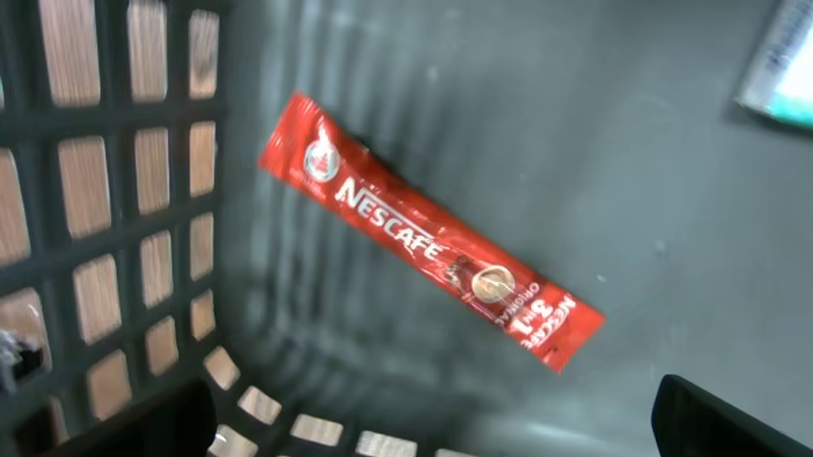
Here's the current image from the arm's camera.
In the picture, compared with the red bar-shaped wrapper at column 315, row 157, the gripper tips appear lower.
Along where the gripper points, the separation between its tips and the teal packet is 7 cm.
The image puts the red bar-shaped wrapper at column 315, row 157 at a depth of 17 cm.
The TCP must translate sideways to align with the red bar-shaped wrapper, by 4 cm left.
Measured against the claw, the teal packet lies right.
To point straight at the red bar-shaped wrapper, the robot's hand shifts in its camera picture up.
